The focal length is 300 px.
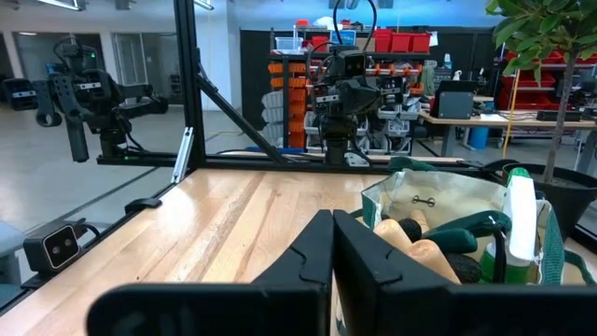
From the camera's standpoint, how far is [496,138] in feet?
12.819

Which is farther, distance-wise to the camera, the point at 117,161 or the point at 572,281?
the point at 117,161

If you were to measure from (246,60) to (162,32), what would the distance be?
5.626 feet

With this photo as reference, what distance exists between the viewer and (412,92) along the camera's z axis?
7.156ft

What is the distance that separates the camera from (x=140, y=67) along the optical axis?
14.683 feet

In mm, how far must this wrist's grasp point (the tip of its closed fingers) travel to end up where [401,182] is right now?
232

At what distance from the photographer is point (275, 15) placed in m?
4.089

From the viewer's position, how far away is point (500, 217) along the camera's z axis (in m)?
0.204

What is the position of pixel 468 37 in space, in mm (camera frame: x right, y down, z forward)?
(1950, -1539, 3486)

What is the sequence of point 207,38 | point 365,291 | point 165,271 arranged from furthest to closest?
point 207,38
point 165,271
point 365,291

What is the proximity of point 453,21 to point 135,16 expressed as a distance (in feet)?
14.113

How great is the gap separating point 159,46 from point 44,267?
191.15 inches

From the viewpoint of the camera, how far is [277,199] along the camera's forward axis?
0.610m

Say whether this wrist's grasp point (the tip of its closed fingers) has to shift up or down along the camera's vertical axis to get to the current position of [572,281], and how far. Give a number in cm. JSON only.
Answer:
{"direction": "down", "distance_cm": 6.4}

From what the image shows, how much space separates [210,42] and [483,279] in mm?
5090

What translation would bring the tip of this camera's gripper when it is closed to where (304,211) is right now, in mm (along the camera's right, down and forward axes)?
(-4, 57, 446)

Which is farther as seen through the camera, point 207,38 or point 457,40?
point 207,38

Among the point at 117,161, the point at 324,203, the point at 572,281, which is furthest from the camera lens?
the point at 117,161

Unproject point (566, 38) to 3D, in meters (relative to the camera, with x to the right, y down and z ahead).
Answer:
(0.343, -0.170, 0.388)

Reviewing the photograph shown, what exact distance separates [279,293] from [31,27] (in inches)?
231.05

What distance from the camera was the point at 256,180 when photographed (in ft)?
2.325

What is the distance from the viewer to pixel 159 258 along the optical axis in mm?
414

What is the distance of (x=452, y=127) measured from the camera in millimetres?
2392

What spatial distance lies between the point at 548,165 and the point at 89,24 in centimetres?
548.2

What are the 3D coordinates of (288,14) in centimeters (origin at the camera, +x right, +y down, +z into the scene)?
(-16.3, -209.4, 404.8)

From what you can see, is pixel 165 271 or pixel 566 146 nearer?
pixel 165 271

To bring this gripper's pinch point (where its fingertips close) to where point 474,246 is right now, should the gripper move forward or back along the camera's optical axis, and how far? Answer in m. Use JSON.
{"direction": "forward", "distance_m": 0.082}
